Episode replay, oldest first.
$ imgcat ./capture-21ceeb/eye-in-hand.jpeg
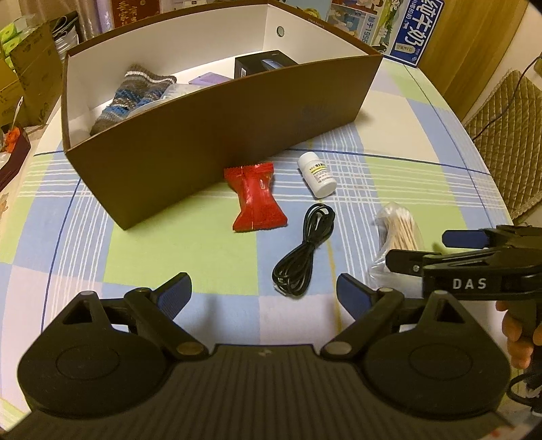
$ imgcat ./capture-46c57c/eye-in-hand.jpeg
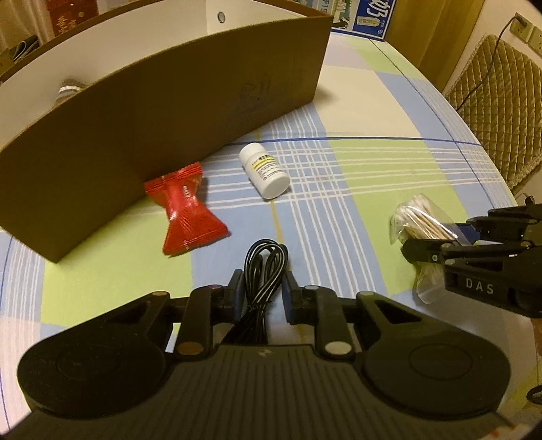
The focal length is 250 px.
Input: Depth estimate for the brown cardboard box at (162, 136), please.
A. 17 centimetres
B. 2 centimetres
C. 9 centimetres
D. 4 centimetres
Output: A. 17 centimetres
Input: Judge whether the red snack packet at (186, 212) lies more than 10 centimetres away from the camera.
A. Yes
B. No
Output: A. Yes
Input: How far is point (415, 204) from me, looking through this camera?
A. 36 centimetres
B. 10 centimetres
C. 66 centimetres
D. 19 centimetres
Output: D. 19 centimetres
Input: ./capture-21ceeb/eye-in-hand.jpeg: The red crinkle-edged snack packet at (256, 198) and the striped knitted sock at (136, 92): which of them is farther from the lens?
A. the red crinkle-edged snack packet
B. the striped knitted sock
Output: B. the striped knitted sock
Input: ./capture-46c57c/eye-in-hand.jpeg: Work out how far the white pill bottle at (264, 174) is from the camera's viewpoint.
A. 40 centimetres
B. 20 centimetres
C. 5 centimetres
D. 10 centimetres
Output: B. 20 centimetres
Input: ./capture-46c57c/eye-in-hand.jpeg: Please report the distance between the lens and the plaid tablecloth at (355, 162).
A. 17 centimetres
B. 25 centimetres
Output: B. 25 centimetres
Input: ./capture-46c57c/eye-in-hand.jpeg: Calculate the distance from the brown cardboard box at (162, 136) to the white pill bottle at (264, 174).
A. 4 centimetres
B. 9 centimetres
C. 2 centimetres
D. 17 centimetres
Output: B. 9 centimetres
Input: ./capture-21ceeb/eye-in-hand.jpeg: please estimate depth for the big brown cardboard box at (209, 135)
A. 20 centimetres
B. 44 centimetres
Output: A. 20 centimetres
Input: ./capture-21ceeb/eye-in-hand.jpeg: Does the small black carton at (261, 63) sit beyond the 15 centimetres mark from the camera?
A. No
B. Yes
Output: B. Yes
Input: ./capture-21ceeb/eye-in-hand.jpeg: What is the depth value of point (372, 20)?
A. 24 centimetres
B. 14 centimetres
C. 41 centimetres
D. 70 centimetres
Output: C. 41 centimetres
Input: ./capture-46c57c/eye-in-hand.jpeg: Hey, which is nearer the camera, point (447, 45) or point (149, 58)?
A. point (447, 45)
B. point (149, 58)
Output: B. point (149, 58)
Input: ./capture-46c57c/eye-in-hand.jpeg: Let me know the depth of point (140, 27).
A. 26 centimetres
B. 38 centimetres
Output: A. 26 centimetres
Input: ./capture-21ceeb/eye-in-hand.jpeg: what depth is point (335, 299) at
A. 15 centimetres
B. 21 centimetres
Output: B. 21 centimetres
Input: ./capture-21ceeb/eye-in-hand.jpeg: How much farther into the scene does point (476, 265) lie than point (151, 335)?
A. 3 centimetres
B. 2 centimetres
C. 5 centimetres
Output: C. 5 centimetres
